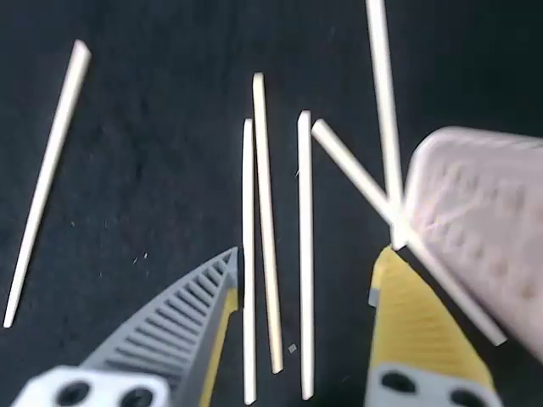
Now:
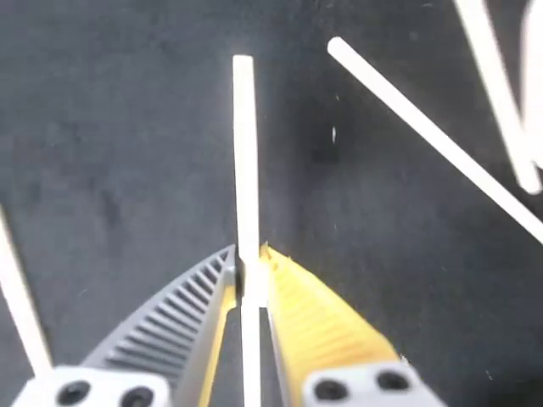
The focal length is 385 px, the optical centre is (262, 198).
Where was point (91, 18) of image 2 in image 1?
[184, 47]
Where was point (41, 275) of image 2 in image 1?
[62, 195]
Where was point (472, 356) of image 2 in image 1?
[341, 360]
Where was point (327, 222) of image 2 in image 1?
[278, 228]
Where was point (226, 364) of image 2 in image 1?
hidden
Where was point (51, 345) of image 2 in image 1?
[39, 252]
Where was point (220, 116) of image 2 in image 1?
[237, 134]
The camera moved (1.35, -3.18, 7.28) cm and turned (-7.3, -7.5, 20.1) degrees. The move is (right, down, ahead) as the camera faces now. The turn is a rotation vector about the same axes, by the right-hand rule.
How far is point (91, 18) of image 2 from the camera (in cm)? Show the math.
In image 1: (184, 47)
Lens distortion: small
Corrected for the turn = (184, 47) rotated by (7.3, 7.5, -20.1) degrees = (175, 22)
Disparity in x = 175 - 91 = 84 px
Pixels from centre = 175 - 262 = -87 px
Depth = (focal length · move right - pixels from centre · move ahead) / disparity = (385 · 1.35 - (-87) · 7.28) / 84 = (519.75 - (-633.36)) / 84 = 1153.11 / 84 = 13.7 cm
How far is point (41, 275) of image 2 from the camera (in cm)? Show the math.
In image 1: (62, 195)
Lens distortion: small
Corrected for the turn = (62, 195) rotated by (7.3, 7.5, -20.1) degrees = (124, 205)
Disparity in x = 124 - 41 = 83 px
Pixels from centre = 124 - 262 = -138 px
Depth = (focal length · move right - pixels from centre · move ahead) / disparity = (385 · 1.35 - (-138) · 7.28) / 83 = (519.75 - (-1004.64)) / 83 = 1524.39 / 83 = 18.4 cm
